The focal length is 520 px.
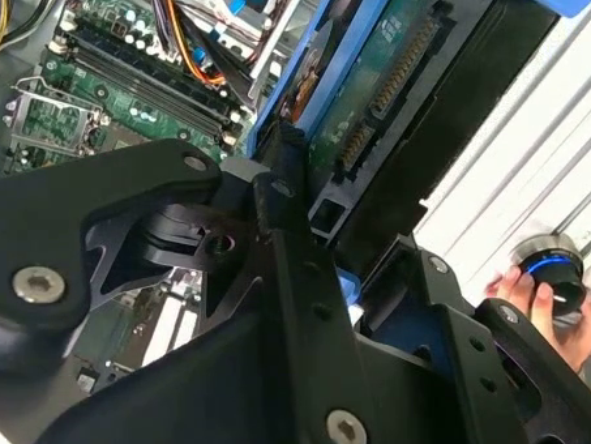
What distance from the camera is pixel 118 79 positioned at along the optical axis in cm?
41.0

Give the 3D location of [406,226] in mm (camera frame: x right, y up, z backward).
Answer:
(28, -1, -131)

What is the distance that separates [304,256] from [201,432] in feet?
0.12

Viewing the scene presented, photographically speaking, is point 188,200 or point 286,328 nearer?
point 286,328

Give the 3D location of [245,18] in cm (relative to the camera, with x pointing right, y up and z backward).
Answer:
(-3.3, 13.7, -34.4)

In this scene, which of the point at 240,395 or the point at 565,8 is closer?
the point at 240,395

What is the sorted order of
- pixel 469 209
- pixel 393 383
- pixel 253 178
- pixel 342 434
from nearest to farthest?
pixel 342 434, pixel 393 383, pixel 253 178, pixel 469 209

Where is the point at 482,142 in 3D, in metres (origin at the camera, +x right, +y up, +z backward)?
(0.166, 0.071, -0.458)

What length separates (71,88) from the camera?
0.42m

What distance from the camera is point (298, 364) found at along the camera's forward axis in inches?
2.72

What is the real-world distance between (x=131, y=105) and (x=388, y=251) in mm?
353

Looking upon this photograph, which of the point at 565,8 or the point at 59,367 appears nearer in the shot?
the point at 59,367

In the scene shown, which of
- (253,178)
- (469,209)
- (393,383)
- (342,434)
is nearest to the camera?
(342,434)

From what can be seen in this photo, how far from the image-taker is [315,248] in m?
0.10

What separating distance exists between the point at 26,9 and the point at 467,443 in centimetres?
44.8

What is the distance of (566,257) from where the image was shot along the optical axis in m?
0.48

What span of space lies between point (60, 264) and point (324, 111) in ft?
0.31

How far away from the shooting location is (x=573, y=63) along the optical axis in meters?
0.42

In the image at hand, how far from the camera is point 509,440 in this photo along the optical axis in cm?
7.5

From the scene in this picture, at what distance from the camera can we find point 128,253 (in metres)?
0.10

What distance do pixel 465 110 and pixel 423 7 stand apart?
2.4 cm

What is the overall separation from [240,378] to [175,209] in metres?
0.04

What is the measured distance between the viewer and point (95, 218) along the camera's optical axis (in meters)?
0.08
